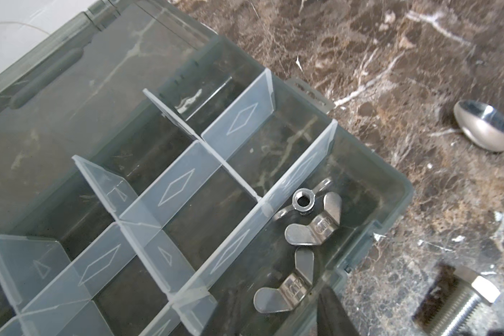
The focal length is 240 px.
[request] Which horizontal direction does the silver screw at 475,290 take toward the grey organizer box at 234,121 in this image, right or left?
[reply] Left
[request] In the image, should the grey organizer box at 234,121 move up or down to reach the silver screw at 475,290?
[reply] Down
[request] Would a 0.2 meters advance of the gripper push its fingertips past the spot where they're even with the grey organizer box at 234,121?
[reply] Yes
